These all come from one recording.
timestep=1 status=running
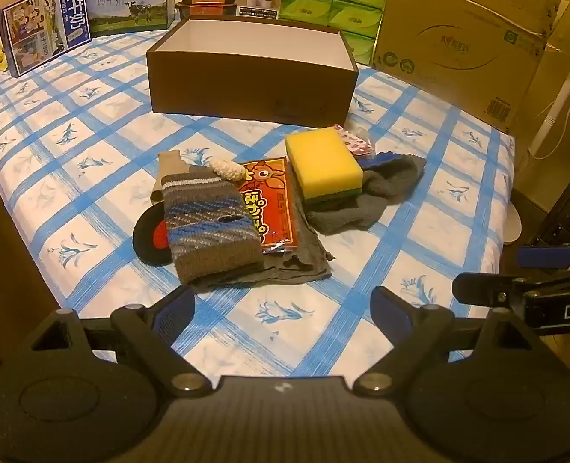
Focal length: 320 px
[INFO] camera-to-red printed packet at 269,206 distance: 36.6 cm.
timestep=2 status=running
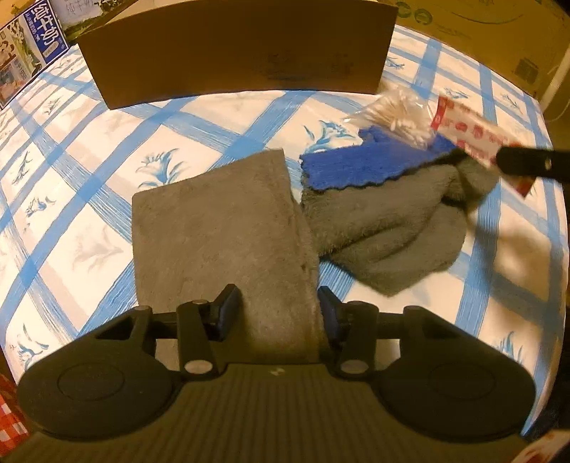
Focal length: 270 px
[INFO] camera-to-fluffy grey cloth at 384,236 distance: 15.5 cm.
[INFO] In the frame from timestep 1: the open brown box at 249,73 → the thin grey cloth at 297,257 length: 29.7 cm.
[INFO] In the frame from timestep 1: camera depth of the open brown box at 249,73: 44.5 cm.
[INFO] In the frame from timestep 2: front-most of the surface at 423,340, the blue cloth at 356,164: The surface at 423,340.
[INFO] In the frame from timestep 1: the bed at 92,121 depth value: 47.2 cm.
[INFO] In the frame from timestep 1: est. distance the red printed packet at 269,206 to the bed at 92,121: 38.4 cm.
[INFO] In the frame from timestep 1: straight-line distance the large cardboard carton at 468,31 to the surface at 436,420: 77.9 cm.
